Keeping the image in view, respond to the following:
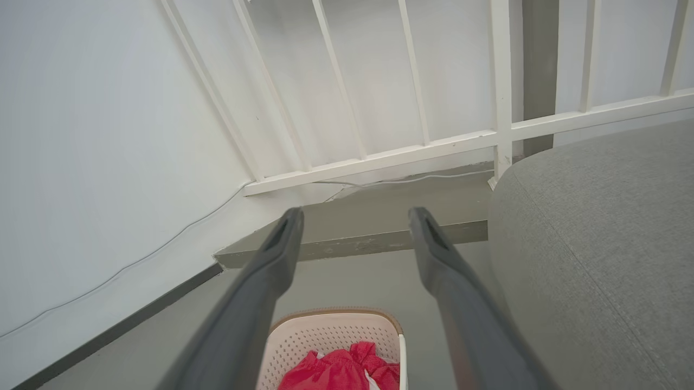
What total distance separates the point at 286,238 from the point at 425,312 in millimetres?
595

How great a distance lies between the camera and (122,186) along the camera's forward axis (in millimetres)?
745

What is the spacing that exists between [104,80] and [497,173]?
109.8 centimetres

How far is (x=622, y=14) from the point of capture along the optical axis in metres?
0.638

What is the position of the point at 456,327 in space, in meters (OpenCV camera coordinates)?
(0.028, 0.035, 0.067)

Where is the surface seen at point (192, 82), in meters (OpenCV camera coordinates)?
(-0.464, -0.330, 0.771)

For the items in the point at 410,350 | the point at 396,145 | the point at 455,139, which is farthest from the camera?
the point at 396,145

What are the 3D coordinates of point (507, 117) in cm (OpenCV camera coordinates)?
(40.5, -19.5, 67.6)

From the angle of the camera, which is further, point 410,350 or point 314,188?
point 314,188

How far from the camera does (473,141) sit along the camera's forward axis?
71.7 cm

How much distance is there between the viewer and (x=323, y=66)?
0.908m

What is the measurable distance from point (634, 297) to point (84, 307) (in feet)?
4.015

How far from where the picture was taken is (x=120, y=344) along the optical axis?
80.1 centimetres

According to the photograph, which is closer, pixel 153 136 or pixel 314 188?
pixel 153 136

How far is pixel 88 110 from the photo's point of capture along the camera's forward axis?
0.658m

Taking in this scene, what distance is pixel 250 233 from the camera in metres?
0.996

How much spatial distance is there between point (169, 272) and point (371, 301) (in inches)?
27.57

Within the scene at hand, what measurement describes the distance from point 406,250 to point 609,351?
22.40 inches

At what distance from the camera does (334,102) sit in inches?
37.98

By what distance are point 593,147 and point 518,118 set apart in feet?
1.951

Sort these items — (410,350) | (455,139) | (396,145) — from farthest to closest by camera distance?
(396,145), (455,139), (410,350)

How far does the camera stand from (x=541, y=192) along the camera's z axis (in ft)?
1.194
